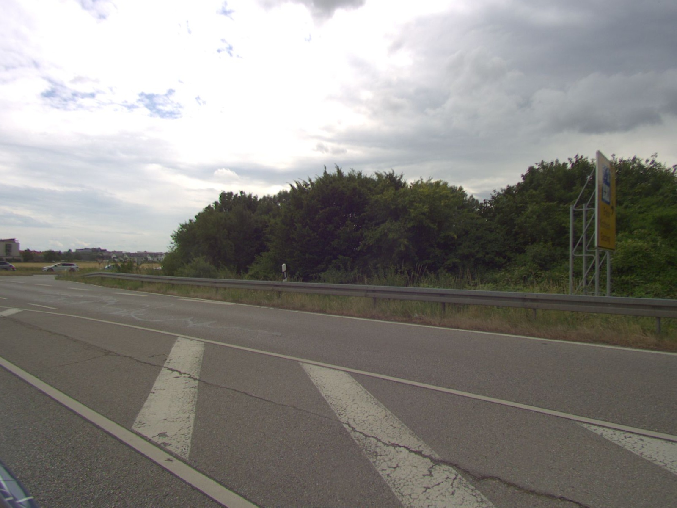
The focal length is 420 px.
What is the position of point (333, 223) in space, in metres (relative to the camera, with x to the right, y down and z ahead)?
(-0.32, -1.75, 25.07)

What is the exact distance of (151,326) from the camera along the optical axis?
9297mm

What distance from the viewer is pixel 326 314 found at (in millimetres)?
11408

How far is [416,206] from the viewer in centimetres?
2050

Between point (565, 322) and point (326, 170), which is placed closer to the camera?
point (565, 322)

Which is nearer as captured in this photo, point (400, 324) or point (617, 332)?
point (617, 332)

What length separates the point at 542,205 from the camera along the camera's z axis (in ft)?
61.8

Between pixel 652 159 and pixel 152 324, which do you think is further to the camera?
pixel 652 159

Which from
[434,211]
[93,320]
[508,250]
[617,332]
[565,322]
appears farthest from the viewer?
[434,211]

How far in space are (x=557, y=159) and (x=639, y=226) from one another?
8.14 m

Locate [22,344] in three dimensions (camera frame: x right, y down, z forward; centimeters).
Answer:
(-560, 156, 731)

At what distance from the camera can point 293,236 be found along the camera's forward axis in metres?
22.2

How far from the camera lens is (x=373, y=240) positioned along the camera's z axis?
19.7 metres

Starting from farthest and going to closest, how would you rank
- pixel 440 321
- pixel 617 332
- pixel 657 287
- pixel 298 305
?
1. pixel 657 287
2. pixel 298 305
3. pixel 440 321
4. pixel 617 332

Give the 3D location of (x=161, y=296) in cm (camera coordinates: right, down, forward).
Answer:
(-757, 176, 1778)

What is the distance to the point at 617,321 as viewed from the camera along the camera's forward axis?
7921mm

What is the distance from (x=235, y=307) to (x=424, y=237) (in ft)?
34.9

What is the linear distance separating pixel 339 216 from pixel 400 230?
3.79 metres

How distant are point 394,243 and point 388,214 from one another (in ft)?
6.94

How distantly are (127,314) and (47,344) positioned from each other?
172 inches

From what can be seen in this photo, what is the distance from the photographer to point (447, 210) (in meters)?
21.3

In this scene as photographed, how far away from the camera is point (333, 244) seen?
2085cm

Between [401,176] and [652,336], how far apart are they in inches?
815
